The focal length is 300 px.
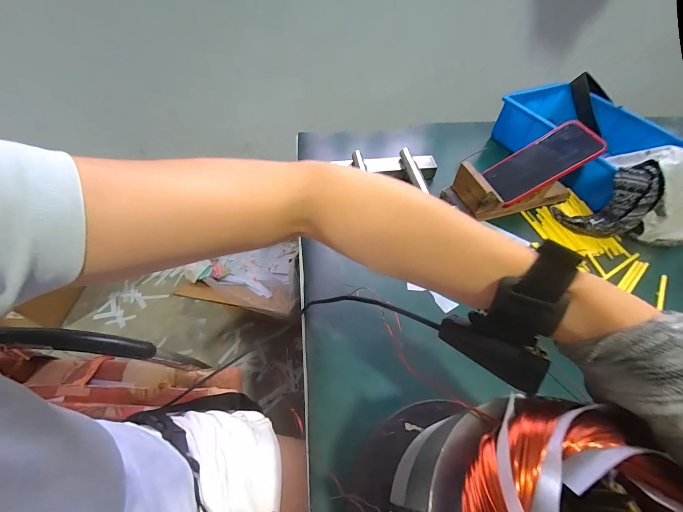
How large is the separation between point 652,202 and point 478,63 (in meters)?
0.98

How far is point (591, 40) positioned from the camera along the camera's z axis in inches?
35.32

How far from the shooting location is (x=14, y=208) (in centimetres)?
13.1

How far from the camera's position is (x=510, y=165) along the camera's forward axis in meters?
0.52

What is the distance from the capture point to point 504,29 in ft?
3.32

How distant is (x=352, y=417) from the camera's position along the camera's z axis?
328 millimetres

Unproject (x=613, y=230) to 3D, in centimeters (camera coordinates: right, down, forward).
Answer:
(42.7, -4.0, 46.4)

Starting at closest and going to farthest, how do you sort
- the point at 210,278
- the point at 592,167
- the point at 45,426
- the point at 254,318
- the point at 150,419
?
the point at 45,426
the point at 150,419
the point at 592,167
the point at 210,278
the point at 254,318

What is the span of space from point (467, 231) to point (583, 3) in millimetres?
1283

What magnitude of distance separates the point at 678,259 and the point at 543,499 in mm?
559

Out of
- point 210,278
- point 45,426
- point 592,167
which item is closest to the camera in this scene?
point 45,426

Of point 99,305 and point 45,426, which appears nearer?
point 45,426

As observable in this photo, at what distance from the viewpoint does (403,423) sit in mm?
311

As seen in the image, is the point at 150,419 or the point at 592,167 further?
the point at 592,167

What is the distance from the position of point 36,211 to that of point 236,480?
431mm

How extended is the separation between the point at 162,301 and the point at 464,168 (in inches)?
45.63

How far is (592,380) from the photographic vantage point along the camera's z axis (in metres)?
0.17

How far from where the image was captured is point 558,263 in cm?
16.8

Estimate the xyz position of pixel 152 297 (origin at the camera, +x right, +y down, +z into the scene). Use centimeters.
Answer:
(-73.9, 16.3, 115.7)

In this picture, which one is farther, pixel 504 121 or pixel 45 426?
pixel 504 121

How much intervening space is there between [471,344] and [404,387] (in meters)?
0.16

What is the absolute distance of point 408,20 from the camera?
98.6 centimetres

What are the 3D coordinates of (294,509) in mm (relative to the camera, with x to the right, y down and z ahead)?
(-71, 387, 452)
